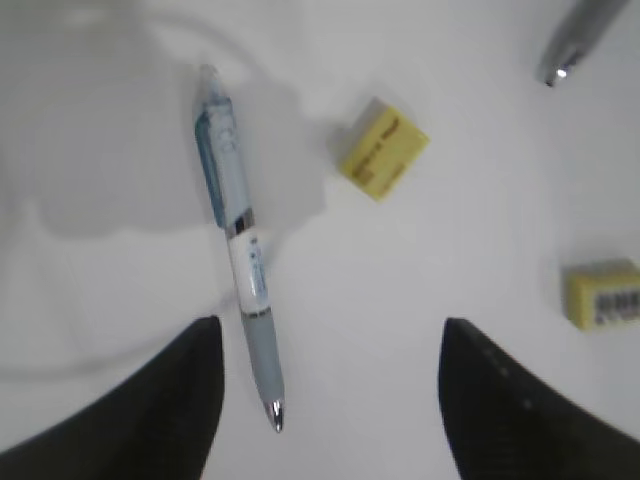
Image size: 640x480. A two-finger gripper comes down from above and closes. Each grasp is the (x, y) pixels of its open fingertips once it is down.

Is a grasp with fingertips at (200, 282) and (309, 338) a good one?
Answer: Yes

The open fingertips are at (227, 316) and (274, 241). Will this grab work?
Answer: No

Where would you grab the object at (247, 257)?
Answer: [[205, 287], [295, 271]]

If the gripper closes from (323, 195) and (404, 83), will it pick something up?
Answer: Yes

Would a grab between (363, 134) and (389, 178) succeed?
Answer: No

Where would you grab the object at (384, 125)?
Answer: [[336, 118], [422, 187]]

